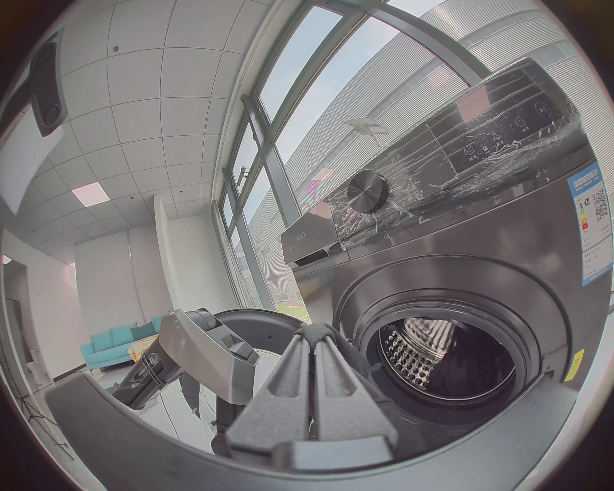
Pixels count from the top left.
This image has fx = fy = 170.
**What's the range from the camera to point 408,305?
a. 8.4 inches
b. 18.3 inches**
a

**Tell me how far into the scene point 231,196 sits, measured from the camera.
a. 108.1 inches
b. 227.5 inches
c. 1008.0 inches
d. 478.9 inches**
a

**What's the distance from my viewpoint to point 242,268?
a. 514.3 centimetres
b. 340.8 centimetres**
b

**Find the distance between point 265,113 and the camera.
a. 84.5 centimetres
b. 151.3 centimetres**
b

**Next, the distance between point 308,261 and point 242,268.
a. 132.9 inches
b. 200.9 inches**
a

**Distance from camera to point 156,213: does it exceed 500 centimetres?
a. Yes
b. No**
b

